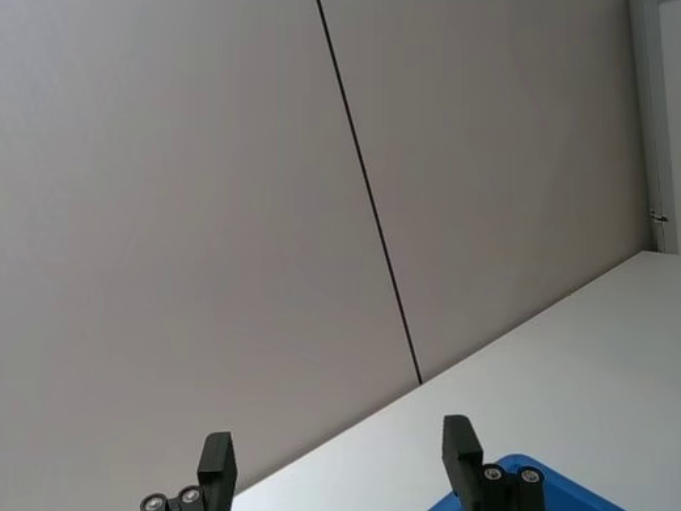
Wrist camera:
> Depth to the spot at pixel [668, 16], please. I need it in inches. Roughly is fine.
roughly 26 in
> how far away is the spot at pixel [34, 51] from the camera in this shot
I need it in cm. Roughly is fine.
roughly 39 cm
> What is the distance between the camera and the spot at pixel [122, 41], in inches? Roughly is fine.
roughly 17 in
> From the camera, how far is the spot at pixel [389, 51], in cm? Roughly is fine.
roughly 54 cm
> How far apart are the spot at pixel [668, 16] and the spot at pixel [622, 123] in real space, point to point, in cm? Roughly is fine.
roughly 14 cm
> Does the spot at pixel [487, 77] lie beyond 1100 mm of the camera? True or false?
false
